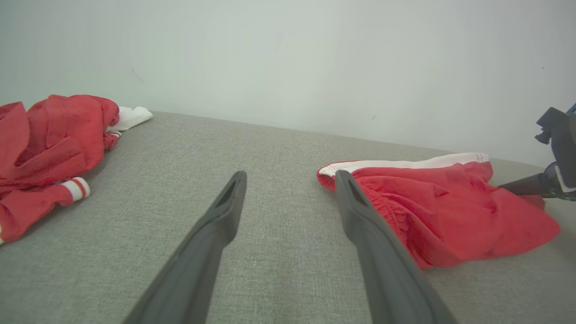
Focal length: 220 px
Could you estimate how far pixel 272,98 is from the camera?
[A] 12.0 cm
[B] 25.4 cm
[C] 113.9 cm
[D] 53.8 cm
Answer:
[D]
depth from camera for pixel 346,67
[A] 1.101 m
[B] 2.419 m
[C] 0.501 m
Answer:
[C]
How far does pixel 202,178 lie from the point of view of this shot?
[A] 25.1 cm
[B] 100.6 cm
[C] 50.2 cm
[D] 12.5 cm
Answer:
[A]
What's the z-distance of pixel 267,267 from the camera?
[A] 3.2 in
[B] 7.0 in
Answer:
[B]
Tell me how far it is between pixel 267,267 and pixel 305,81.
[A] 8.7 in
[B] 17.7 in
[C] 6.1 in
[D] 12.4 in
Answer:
[B]
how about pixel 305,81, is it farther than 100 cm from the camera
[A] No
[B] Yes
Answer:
[A]
